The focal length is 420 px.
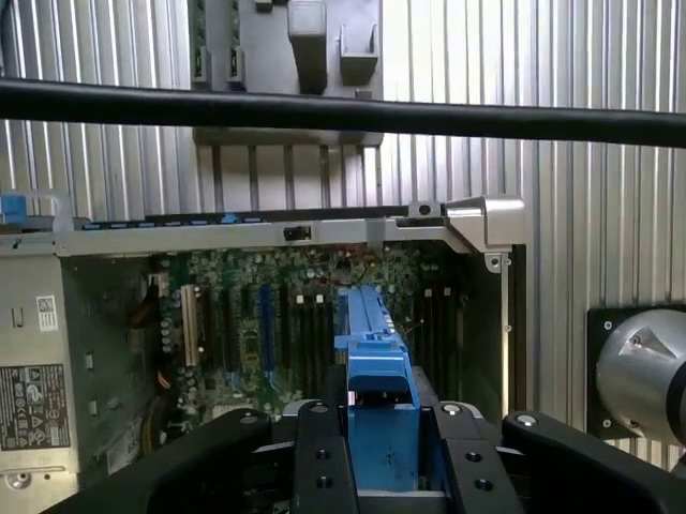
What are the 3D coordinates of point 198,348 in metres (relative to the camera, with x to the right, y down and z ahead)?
(-0.156, 0.094, 0.456)

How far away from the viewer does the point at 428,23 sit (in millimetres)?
460

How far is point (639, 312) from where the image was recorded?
1.612 ft

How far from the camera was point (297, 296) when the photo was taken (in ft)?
1.511

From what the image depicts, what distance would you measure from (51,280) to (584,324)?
54.0 cm

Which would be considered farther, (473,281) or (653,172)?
(653,172)

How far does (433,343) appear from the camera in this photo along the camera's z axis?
0.471 meters

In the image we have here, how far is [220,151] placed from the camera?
0.464m

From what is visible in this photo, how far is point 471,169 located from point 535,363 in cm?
23.9

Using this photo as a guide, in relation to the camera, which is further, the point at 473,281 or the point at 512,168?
the point at 512,168

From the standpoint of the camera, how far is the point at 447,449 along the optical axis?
0.089 metres

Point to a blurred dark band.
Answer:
(343, 112)

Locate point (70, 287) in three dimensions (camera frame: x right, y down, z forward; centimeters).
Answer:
(-20.5, 2.0, 31.5)

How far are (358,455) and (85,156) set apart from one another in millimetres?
475

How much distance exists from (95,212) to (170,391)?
21.5cm

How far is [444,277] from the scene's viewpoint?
0.467 m

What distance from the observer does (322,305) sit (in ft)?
1.507

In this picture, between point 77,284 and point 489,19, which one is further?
point 489,19
